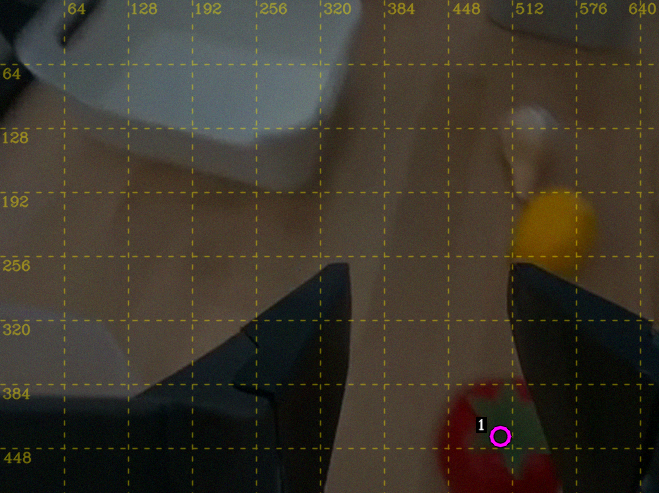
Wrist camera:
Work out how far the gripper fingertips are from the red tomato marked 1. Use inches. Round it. 7in, roughly.
